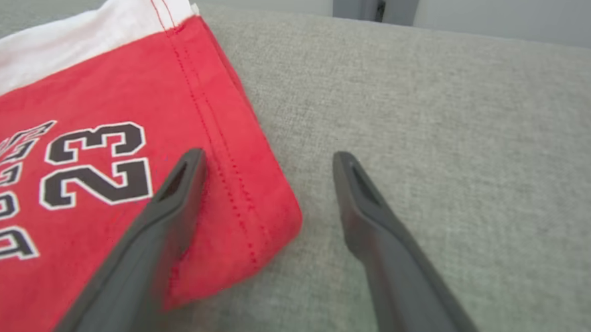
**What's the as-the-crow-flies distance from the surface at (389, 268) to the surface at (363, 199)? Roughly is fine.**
roughly 0.02 m

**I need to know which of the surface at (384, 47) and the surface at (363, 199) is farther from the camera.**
The surface at (384, 47) sits farther back.

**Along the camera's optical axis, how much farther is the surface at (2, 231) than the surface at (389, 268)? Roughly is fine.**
0.02 m behind.

